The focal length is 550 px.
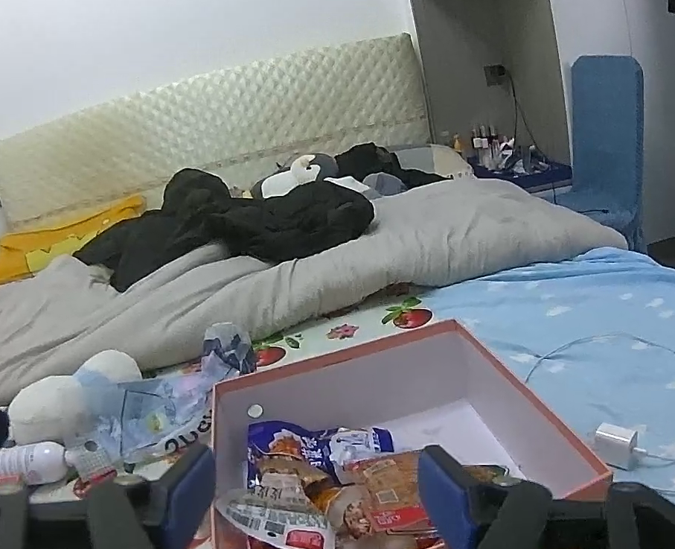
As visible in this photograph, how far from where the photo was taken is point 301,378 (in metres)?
0.651

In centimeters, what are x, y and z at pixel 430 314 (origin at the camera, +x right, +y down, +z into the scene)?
(16.0, 6.8, 94.0)

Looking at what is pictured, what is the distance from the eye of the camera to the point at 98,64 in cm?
203.8

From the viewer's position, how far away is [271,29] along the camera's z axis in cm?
212.6

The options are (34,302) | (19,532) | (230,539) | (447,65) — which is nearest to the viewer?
(19,532)

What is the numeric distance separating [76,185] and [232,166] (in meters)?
0.653

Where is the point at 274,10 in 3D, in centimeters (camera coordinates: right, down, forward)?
(-24.9, -110.2, 210.6)

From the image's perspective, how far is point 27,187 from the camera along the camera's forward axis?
80.04 inches

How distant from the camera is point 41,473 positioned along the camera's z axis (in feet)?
2.125

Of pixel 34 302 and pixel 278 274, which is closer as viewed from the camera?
pixel 278 274

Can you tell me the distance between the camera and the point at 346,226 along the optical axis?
3.887 ft

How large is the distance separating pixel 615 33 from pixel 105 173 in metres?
2.119

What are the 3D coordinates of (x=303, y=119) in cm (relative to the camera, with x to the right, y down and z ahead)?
(-13.4, -62.6, 216.6)

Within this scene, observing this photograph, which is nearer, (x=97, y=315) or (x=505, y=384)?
(x=505, y=384)

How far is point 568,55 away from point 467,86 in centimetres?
51.5

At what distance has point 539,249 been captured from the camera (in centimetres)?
102.5

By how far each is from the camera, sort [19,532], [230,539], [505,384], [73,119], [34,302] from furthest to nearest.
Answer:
1. [73,119]
2. [34,302]
3. [505,384]
4. [230,539]
5. [19,532]

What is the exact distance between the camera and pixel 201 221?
1.257m

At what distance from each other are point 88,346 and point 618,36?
6.952ft

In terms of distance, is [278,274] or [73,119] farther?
[73,119]

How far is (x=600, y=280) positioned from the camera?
929 millimetres

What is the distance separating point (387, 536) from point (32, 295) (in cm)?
115.8

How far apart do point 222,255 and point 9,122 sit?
1546 mm
